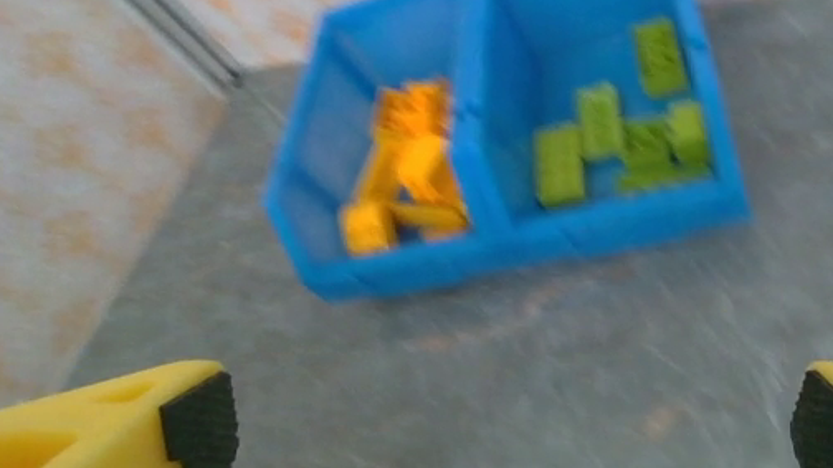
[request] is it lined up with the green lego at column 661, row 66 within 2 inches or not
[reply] Nope.
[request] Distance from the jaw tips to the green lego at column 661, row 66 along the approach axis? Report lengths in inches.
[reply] About 15.8 inches.
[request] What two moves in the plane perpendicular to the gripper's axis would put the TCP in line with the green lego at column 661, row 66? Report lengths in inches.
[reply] Right: 4.5 inches; down: 3.4 inches.
